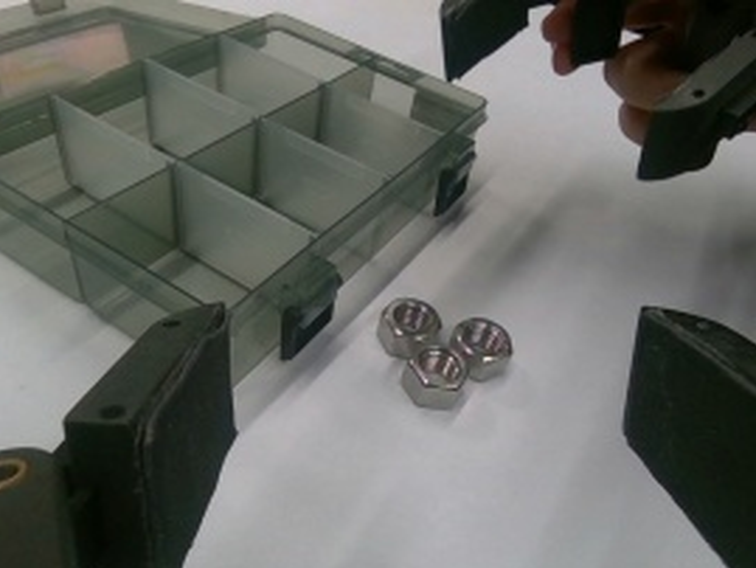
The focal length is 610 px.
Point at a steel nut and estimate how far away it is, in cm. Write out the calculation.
Pixel: (437, 369)
Opposite edges: (403, 378), (465, 378)
Size in the image = 465 − 403 = 62 px
Real size ≈ 2.1 cm
Distance = focal length × real size / size in the image = 610 × 2.1 / 62 = 20.7 cm
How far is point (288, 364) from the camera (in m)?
0.218
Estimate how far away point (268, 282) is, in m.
0.186
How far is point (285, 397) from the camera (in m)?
0.208
